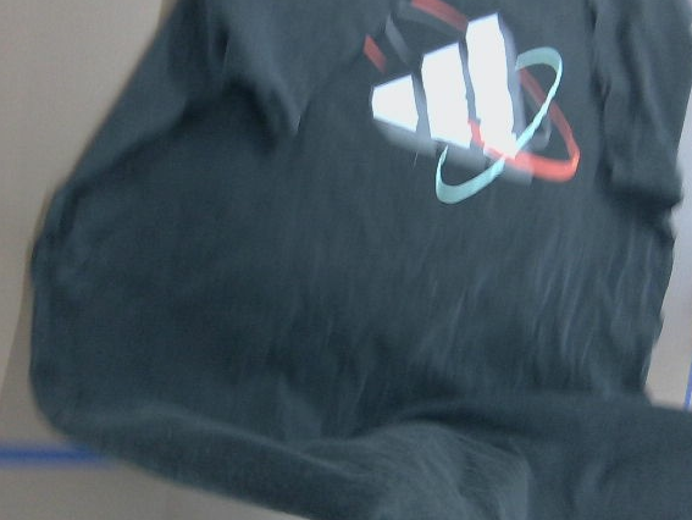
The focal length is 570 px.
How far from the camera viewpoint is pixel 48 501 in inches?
11.96

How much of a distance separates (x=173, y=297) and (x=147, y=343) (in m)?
0.030

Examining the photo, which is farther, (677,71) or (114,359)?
(677,71)

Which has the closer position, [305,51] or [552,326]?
[305,51]

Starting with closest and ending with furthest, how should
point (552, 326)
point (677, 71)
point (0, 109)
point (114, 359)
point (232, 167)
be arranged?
1. point (0, 109)
2. point (114, 359)
3. point (232, 167)
4. point (552, 326)
5. point (677, 71)

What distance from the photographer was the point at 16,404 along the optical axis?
29.3 cm

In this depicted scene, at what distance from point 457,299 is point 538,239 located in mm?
97

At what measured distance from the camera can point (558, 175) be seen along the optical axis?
48.6cm

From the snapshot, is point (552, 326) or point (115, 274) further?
point (552, 326)

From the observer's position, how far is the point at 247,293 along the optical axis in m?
0.353

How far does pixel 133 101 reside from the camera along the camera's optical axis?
0.312 metres

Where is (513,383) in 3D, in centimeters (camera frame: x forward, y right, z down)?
(47.3, 13.7, 10.2)

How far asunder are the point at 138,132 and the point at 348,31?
15.5 centimetres

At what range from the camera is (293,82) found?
354 mm

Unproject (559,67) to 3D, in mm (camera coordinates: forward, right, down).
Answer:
(481, 180, -162)

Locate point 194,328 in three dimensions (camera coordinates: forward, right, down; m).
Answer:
(0.339, -0.091, 0.041)

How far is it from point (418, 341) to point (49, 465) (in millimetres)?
245

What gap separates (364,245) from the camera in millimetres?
388

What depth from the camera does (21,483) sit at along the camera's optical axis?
0.973 ft

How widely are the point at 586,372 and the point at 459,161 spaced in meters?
0.242

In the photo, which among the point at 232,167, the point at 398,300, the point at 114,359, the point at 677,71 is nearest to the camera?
the point at 114,359

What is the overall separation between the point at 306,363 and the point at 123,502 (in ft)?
0.441

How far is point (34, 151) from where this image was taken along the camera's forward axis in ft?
0.952
